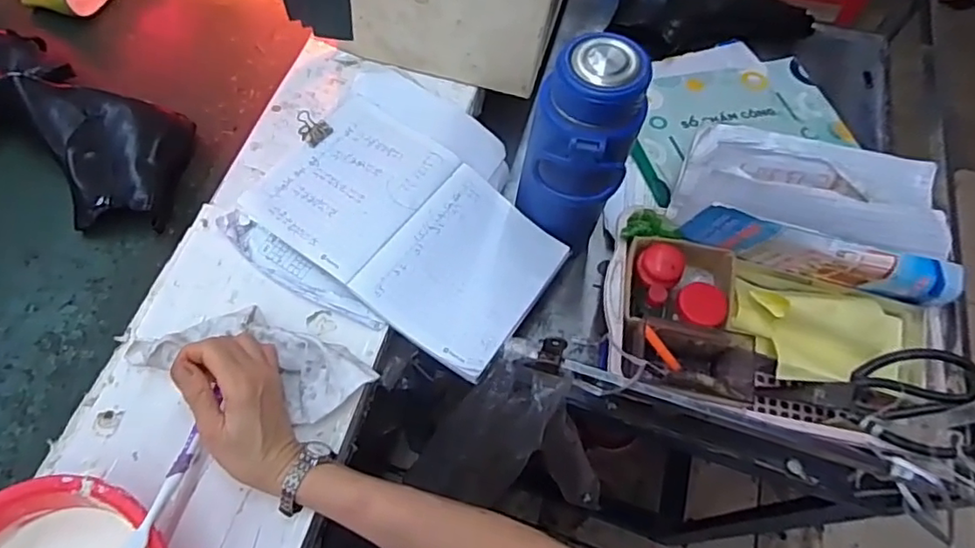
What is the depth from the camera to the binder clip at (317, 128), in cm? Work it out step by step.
Edge pixels: (308, 111), (308, 146)
Real span across the view ≈ 4.0 cm
Apparent span = 146 - 111 = 35 px
Focal length ≈ 590 px
Distance from the camera = focal length · real span / apparent span = 590 · 4.0 / 35 = 67.4 cm
